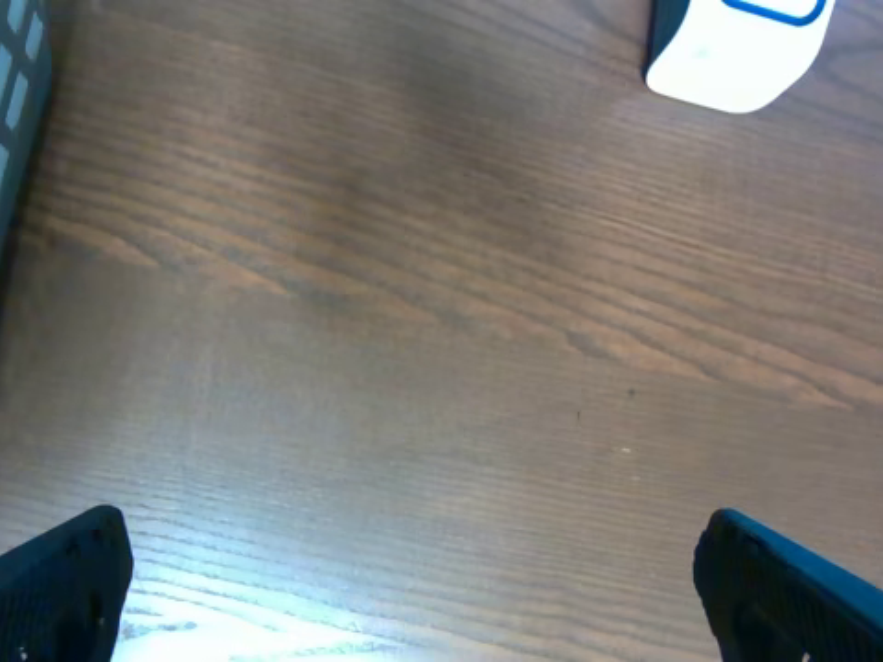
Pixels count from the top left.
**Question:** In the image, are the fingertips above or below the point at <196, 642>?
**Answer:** above

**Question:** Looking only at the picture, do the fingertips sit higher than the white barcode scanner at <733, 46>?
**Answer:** no

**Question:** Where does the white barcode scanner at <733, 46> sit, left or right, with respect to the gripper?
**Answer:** right

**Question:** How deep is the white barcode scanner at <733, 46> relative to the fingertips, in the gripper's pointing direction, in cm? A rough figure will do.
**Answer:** 33

